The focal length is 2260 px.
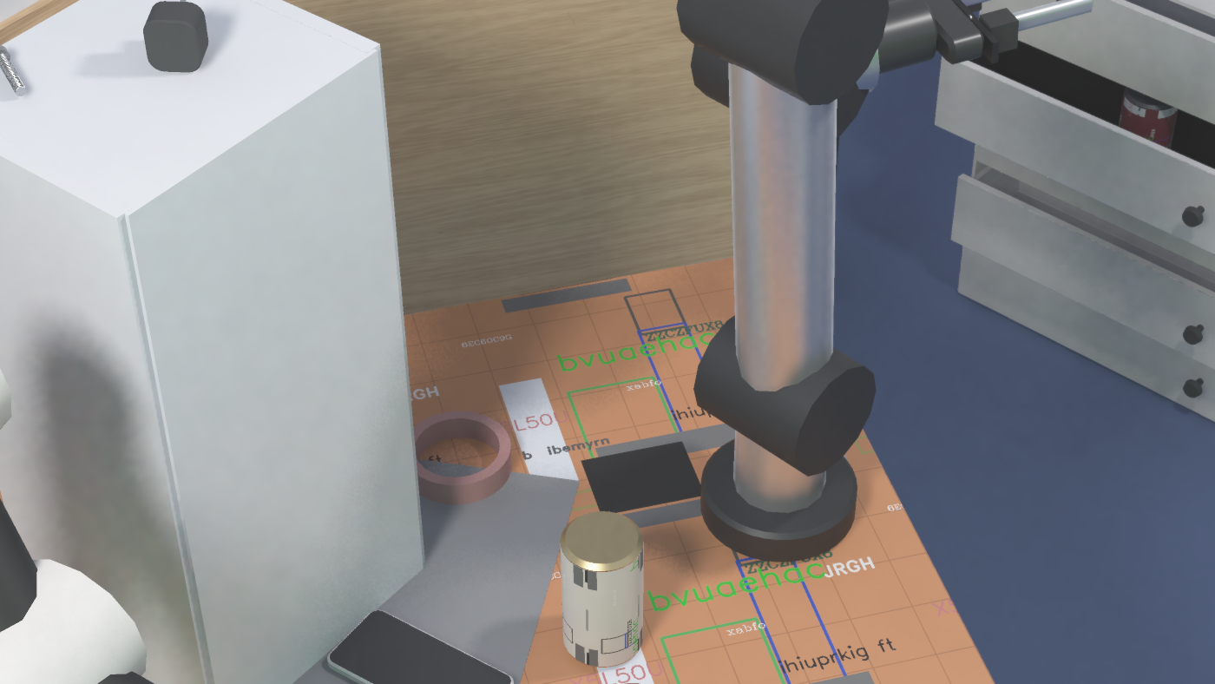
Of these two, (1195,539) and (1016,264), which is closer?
(1195,539)

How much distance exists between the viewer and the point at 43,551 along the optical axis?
5.904ft

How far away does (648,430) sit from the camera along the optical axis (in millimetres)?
2064

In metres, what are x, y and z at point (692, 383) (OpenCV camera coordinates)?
(0.079, 0.039, 2.113)

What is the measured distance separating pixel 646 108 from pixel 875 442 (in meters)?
1.103

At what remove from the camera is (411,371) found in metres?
2.128

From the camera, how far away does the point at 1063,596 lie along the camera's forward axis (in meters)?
3.026

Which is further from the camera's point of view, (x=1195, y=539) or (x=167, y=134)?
(x=1195, y=539)

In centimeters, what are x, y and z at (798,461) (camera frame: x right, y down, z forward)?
(15.7, 9.8, 185.0)

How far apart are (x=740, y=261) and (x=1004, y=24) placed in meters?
0.321

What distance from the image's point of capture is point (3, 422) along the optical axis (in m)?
1.390

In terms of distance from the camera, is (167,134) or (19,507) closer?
(167,134)

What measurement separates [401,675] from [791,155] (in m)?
0.534

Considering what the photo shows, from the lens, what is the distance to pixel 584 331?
2.170m

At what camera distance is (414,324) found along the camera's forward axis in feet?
7.153

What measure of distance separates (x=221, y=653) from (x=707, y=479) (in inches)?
18.19

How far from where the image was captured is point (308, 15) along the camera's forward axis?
63.94 inches
